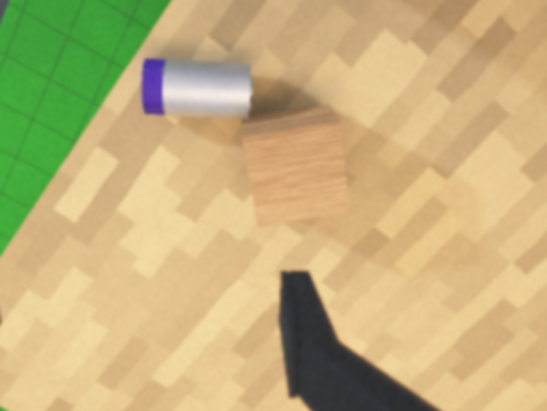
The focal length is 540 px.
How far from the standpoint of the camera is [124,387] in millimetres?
331

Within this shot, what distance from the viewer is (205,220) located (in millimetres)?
295

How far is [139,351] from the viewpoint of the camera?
0.322 m

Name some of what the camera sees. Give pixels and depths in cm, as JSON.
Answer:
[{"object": "cube", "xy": [295, 166], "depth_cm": 24.3}, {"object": "battery", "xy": [195, 89], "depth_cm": 24.5}]

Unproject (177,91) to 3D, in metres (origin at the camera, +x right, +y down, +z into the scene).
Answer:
(-0.044, -0.052, 0.245)

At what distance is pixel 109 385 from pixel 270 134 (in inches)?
7.88

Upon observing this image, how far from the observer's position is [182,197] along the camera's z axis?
29.0 centimetres

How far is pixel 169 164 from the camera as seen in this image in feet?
0.928

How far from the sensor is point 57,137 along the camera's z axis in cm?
27.6

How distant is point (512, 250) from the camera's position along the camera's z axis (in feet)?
1.028

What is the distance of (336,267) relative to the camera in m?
0.310

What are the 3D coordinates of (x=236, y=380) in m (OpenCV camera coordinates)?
(-0.023, 0.110, 0.334)
